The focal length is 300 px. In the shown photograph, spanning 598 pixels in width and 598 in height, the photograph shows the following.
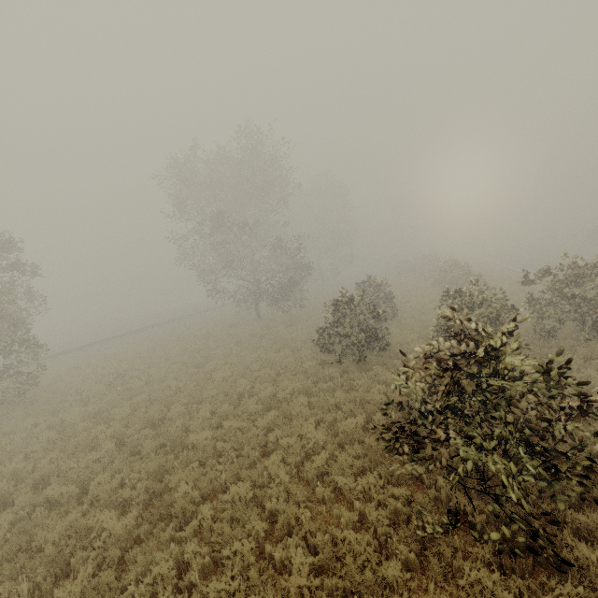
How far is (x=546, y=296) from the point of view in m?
12.0

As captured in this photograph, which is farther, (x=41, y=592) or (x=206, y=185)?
(x=206, y=185)

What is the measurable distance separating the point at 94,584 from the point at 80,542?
6.47ft

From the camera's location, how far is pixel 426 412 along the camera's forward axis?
6.62 metres

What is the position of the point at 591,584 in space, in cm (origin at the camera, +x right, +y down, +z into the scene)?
(395, 385, 403)

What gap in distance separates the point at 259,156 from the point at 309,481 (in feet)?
88.5

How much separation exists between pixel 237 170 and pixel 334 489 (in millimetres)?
24242

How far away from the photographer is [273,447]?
8945 mm

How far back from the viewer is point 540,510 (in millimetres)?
5438

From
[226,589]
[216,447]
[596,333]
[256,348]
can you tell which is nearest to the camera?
[226,589]

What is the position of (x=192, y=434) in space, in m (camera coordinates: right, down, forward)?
(-3.47, 4.38, 9.70)

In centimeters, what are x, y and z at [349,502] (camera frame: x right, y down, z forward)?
(114, 455, 670)

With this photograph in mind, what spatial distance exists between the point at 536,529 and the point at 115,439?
1217 centimetres

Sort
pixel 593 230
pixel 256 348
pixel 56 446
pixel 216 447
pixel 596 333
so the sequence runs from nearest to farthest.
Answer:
pixel 216 447 → pixel 56 446 → pixel 596 333 → pixel 256 348 → pixel 593 230

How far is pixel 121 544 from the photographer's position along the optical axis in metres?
6.40

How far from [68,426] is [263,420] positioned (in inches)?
357

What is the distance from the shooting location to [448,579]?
4785 millimetres

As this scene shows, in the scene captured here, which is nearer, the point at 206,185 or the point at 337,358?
the point at 337,358

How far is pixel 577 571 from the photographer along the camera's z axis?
4.41 meters

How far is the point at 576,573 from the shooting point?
423 centimetres

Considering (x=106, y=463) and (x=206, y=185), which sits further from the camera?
(x=206, y=185)

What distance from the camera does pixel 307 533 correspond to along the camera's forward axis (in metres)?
5.63
